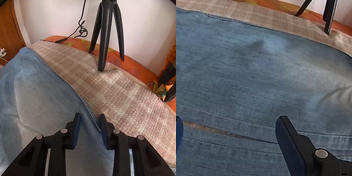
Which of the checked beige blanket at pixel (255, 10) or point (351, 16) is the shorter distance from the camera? The checked beige blanket at pixel (255, 10)
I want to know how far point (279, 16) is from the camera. 38.8 centimeters
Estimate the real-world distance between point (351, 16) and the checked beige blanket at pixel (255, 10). 31.6 centimeters
